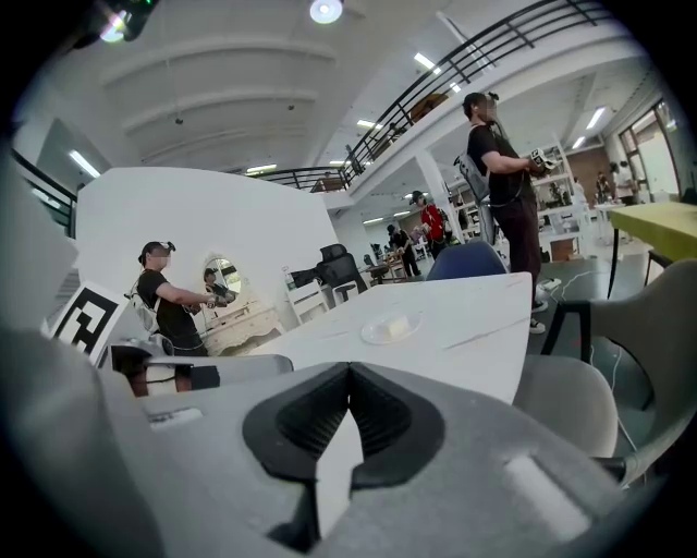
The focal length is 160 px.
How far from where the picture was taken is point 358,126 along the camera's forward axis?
4.30 m

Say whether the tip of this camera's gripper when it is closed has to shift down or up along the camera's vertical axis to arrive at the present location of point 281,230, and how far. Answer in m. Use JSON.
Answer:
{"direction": "up", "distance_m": 0.703}

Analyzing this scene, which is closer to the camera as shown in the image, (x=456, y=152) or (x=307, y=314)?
(x=307, y=314)

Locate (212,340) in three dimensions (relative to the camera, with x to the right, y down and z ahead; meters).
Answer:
(-1.308, 0.581, 1.252)

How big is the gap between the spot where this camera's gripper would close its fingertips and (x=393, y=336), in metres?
0.27

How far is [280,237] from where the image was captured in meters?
2.03

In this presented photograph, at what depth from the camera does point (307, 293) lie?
1.48 m

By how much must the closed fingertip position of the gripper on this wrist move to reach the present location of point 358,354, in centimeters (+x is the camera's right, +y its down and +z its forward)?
(2.5, 10.4, 22.0)

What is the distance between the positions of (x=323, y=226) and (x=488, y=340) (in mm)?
2387

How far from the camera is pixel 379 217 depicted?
5356mm

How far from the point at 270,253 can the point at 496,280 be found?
2139 millimetres

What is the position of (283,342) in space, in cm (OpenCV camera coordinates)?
(-22.8, 21.7, 52.4)

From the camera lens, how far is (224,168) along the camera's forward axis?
4331 millimetres

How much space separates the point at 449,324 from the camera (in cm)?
30.5

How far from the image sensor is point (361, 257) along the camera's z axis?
512.8 cm

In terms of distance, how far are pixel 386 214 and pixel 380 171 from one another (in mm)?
2214

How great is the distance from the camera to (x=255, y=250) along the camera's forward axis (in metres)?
1.86

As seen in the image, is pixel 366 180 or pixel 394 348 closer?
pixel 394 348

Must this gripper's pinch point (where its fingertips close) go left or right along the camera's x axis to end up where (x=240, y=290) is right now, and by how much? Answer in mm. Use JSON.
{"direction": "left", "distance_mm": 1273}

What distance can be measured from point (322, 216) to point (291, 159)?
198.11 inches

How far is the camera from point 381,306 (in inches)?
21.66

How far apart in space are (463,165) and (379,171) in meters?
2.73

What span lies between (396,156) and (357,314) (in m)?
3.44

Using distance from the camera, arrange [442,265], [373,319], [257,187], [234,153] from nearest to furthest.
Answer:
[373,319], [442,265], [257,187], [234,153]

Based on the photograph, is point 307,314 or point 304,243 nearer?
point 307,314

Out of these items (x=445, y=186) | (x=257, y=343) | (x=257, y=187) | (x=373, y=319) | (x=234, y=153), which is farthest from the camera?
(x=234, y=153)

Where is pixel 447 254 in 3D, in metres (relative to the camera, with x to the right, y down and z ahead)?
(0.511, -0.133, 0.792)
